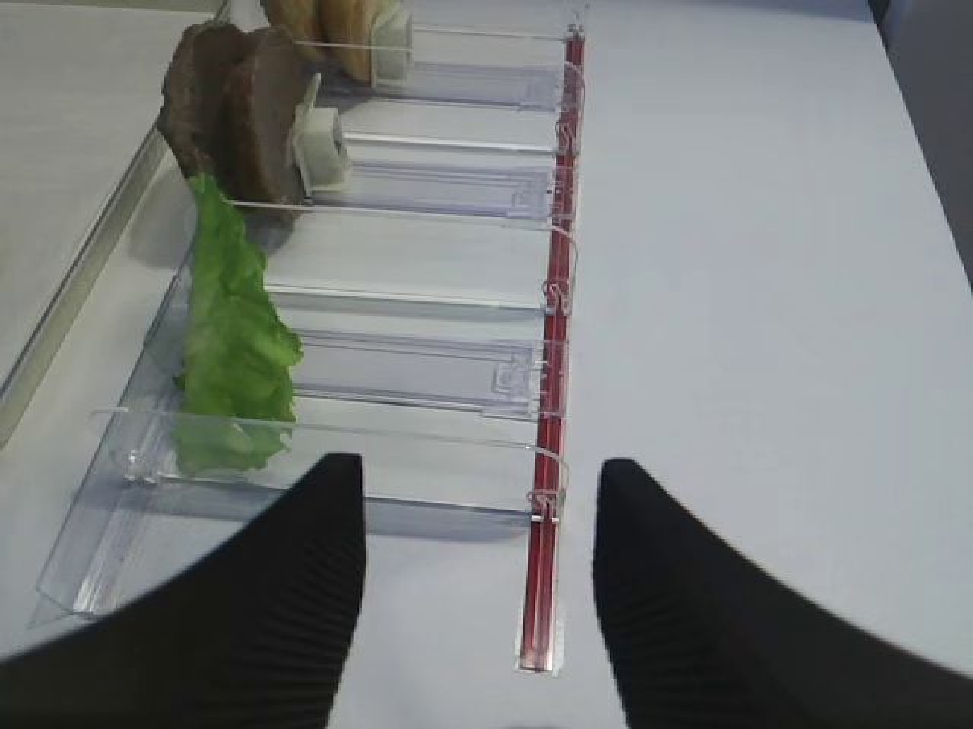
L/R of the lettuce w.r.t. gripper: Left
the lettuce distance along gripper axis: 5.7 in
